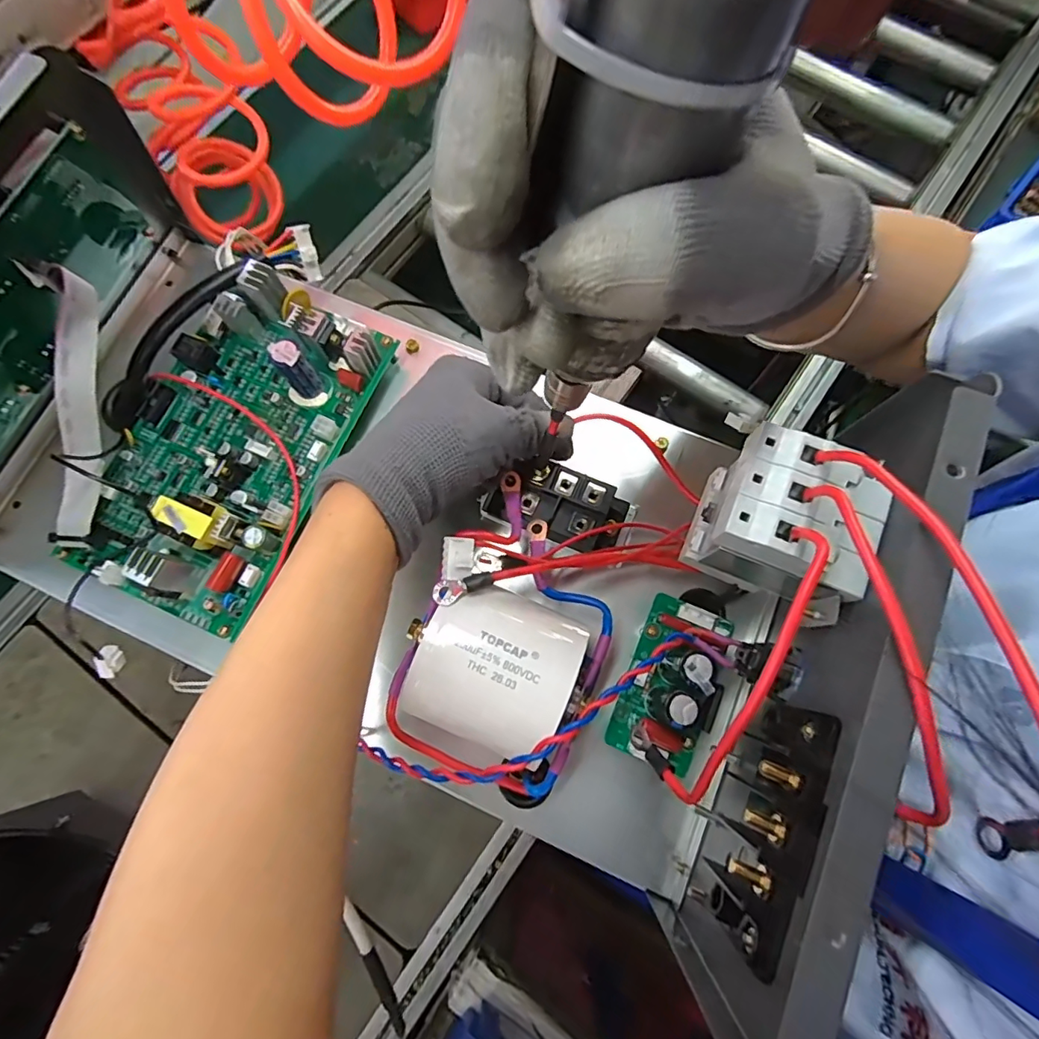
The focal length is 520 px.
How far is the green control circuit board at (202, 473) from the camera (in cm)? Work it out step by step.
Opposite edges: (269, 269), (82, 581)
Real size ~ 21.5 cm
Size in pixels = sqrt((269 - 82)**2 + (581 - 269)**2) = 364 px
Distance = focal length * real size / size in pixels = 520 * 21.5 / 364 = 30.7 cm
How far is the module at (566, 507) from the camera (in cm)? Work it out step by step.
Opposite edges: (479, 499), (620, 533)
Real size ~ 8.6 cm
Size in pixels = sqrt((620 - 479)**2 + (533 - 499)**2) = 145 px
Distance = focal length * real size / size in pixels = 520 * 8.6 / 145 = 30.8 cm
